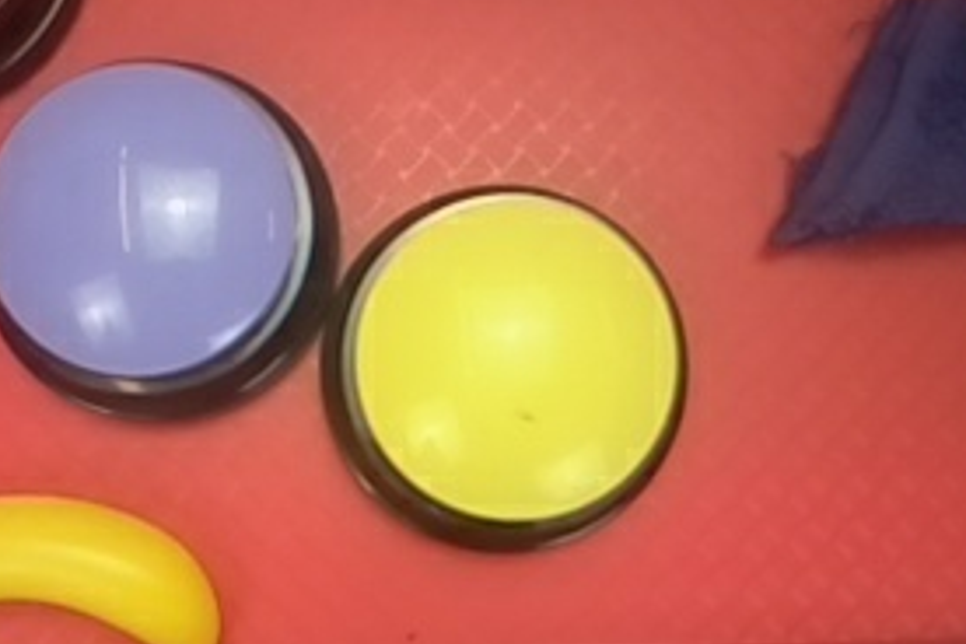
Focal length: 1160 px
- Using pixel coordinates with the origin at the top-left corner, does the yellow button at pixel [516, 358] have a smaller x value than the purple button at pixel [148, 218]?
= no
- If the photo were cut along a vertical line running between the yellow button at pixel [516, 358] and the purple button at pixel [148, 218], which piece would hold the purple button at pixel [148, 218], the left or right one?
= left
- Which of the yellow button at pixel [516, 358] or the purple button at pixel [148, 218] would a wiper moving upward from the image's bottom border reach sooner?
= the yellow button
